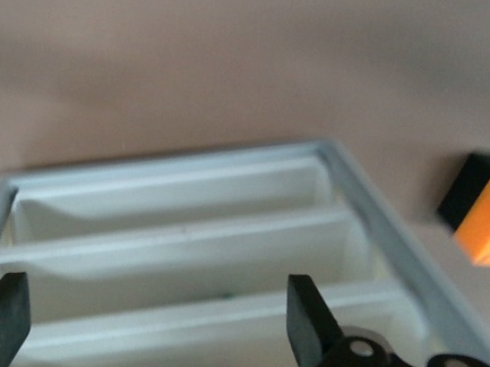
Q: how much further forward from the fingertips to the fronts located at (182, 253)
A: Approximately 139 millimetres.
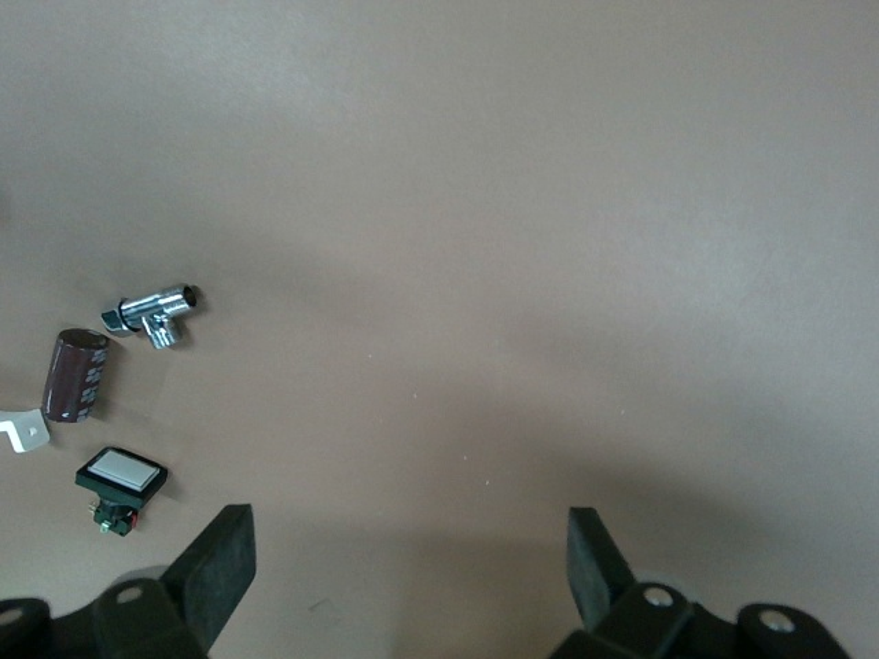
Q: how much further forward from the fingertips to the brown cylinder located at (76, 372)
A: Approximately 198 millimetres.
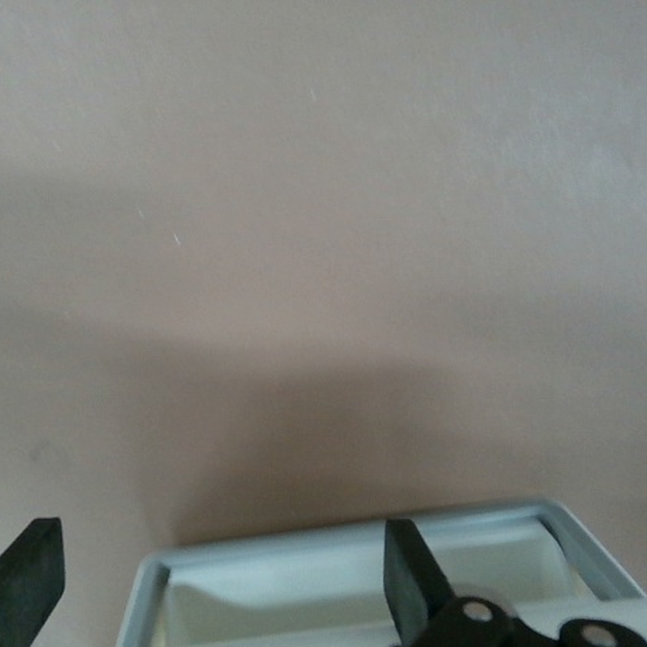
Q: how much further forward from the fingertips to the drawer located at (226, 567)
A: Approximately 191 millimetres.
